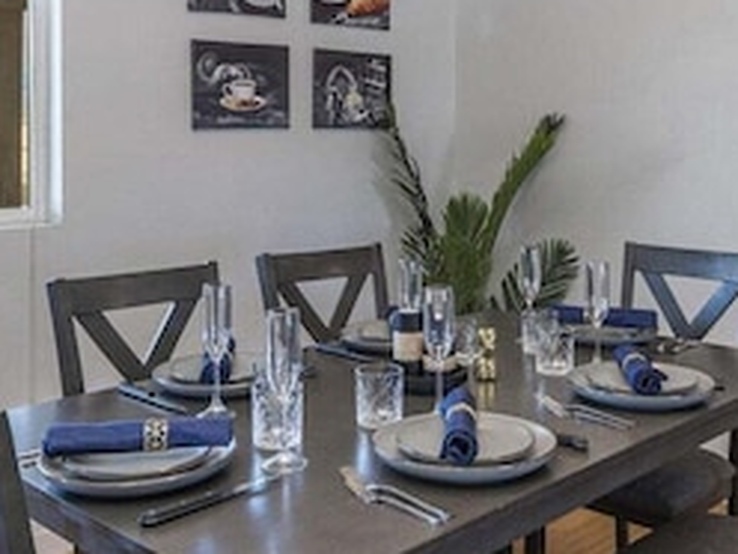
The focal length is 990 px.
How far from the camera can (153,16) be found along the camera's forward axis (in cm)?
332

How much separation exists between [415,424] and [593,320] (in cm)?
91

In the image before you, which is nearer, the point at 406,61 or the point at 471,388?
the point at 471,388

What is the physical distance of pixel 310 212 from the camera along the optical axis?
386 centimetres

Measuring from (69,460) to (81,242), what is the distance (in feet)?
5.75

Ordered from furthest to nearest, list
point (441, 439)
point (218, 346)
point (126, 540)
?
point (218, 346) → point (441, 439) → point (126, 540)

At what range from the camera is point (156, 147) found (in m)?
3.36

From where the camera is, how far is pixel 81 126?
3173mm

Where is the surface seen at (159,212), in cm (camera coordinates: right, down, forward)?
(-70, -21, 338)

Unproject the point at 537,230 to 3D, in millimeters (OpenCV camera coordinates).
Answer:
(713, -191, 4166)

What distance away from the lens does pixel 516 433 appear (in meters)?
1.68

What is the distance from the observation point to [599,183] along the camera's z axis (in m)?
3.90

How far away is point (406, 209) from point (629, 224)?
963mm

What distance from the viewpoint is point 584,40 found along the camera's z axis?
393 cm

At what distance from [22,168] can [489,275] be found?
1.90 metres

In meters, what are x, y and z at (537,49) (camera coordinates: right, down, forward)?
(0.70, -0.93, 4.10)

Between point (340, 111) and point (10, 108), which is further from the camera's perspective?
point (340, 111)

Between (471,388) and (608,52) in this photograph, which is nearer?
(471,388)

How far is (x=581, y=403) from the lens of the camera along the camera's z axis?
1924 mm

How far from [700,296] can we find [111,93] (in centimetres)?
219

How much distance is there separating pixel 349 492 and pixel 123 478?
335 mm

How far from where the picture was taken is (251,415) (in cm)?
185

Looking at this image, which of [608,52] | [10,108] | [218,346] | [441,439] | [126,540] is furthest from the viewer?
[608,52]
